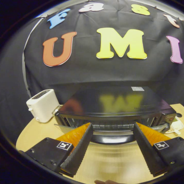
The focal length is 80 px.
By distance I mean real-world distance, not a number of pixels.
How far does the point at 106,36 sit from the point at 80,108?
21.05 inches

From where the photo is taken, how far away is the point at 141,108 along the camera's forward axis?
177mm

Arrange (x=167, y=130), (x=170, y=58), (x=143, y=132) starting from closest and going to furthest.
1. (x=143, y=132)
2. (x=167, y=130)
3. (x=170, y=58)

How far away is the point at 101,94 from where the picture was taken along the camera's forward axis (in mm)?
302

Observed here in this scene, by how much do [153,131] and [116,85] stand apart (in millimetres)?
468

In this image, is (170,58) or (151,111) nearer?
(151,111)

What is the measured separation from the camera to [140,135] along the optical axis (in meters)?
0.088

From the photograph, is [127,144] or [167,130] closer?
[167,130]

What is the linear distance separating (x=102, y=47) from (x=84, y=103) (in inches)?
17.20

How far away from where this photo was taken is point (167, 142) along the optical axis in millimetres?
42

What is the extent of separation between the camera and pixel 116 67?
492 millimetres

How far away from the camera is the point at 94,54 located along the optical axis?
0.491 m

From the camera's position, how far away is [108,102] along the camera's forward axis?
0.769 feet

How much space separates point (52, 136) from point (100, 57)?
594 millimetres

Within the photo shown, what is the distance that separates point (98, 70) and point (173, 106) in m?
0.646

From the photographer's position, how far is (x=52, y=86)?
2.043 ft

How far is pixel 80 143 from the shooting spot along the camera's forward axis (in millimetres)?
85

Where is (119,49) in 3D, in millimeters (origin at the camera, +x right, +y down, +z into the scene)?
(157, -321, 447)

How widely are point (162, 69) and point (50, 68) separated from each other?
860mm

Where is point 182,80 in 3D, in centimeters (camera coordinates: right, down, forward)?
(76.7, -13.3, 37.4)

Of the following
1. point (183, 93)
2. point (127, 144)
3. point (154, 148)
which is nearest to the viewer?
point (154, 148)

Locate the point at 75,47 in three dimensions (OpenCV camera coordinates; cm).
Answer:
(-13.6, -35.0, 49.2)
